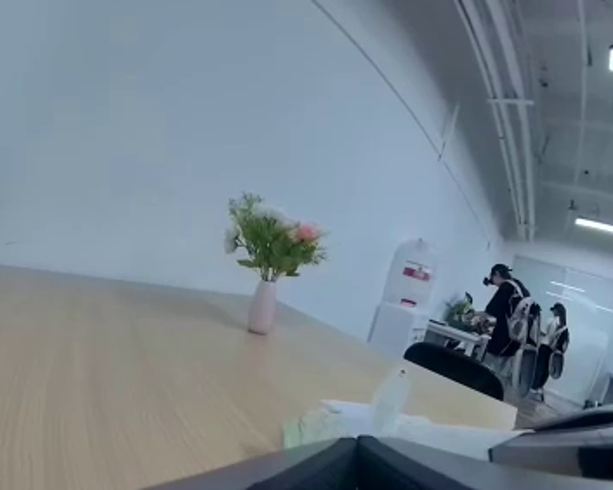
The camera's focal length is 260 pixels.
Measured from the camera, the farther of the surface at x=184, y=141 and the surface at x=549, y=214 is the surface at x=549, y=214.
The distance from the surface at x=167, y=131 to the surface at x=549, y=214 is 540.3 centimeters.
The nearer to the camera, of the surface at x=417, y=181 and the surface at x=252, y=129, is the surface at x=252, y=129.
